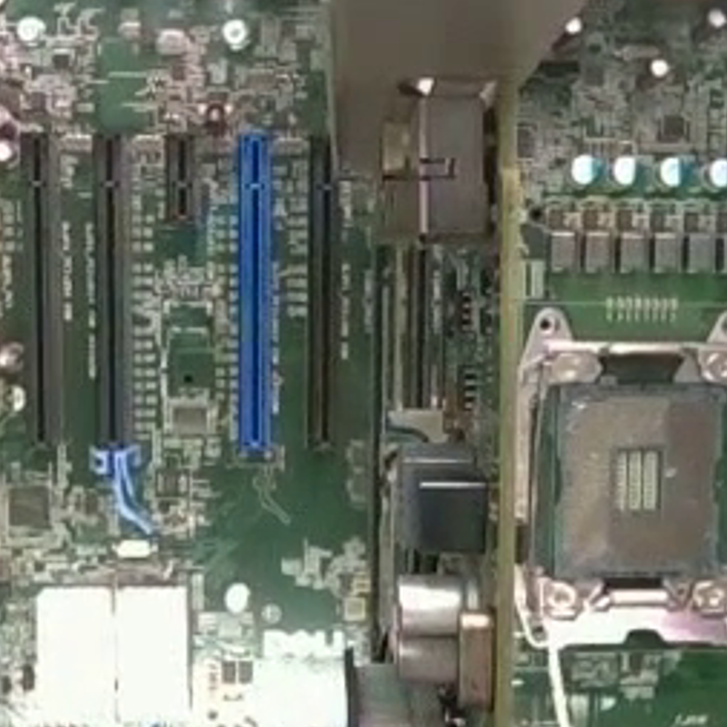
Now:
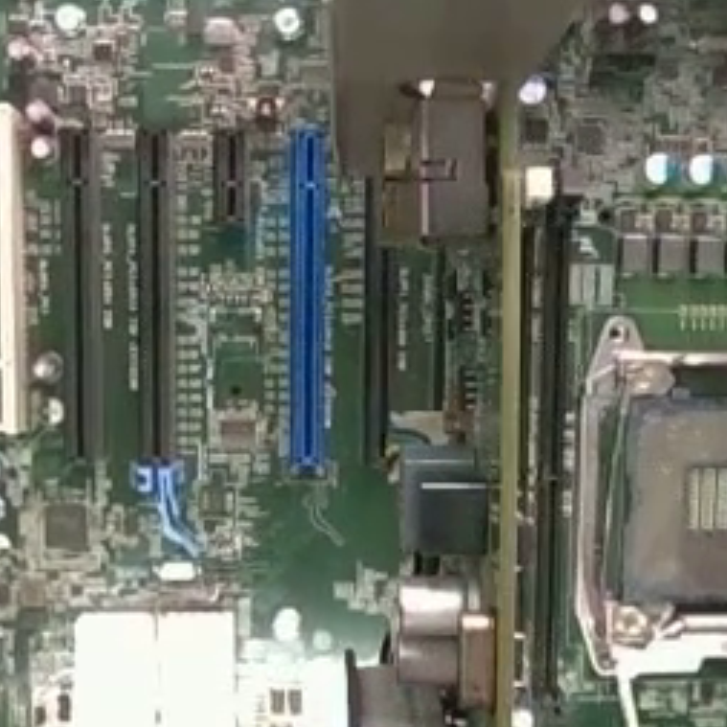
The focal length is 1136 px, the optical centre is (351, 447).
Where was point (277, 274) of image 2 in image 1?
[226, 269]
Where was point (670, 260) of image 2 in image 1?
[597, 255]
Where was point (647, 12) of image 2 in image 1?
[572, 23]
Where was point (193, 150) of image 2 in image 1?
[147, 154]
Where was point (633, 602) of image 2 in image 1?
[564, 578]
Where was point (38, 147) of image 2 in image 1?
[1, 151]
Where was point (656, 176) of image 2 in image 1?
[582, 177]
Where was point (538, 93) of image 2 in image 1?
hidden
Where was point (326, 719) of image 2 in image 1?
[274, 688]
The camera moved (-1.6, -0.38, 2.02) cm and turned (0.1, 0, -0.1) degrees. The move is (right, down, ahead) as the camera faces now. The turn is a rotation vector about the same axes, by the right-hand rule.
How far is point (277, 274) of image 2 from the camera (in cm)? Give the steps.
In image 1: (226, 269)
Lens distortion: small
Without the rotation = (226, 269) rotated by (-0.1, 0, 0.1) degrees = (226, 271)
Parallax in x = 226 − 277 = -51 px
Pixels from centre = 226 − 351 = -125 px
Depth = (focal length × move right − pixels from centre × move ahead) ÷ parallax = (1136 × (-1.6) − (-125) × 2.02) ÷ (-51) = (-1817.6 − (-252.5)) ÷ (-51) = -1565.1 ÷ (-51) = 30.7 cm
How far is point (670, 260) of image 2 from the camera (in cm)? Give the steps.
In image 1: (597, 255)
Lens distortion: small
Without the rotation = (597, 255) rotated by (-0.1, 0, 0.1) degrees = (597, 257)
Parallax in x = 597 − 670 = -73 px
Pixels from centre = 597 − 351 = 246 px
Depth = (focal length × move right − pixels from centre × move ahead) ÷ parallax = (1136 × (-1.6) − 246 × 2.02) ÷ (-73) = (-1817.6 − 496.92) ÷ (-73) = -2314.52 ÷ (-73) = 31.7 cm
